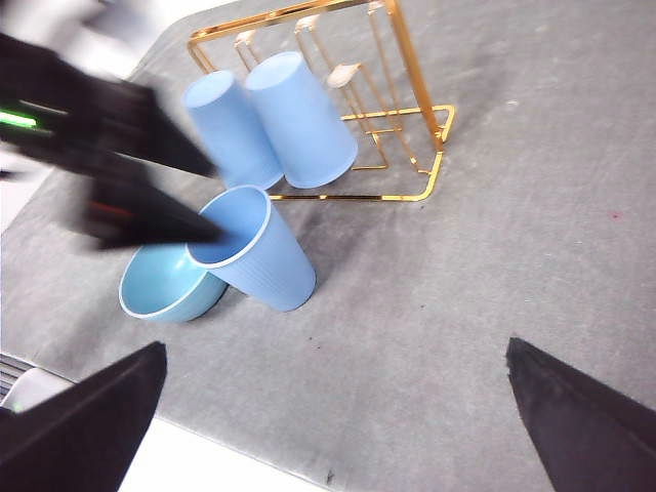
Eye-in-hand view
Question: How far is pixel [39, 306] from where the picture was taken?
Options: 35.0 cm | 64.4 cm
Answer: 64.4 cm

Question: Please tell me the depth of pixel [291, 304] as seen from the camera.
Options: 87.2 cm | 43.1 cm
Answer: 43.1 cm

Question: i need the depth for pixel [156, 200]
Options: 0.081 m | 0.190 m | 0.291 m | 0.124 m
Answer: 0.291 m

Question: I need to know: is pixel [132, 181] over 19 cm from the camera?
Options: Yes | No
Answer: Yes

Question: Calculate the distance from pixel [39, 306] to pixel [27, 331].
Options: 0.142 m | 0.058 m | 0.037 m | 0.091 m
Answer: 0.037 m

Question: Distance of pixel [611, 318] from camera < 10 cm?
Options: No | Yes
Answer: No

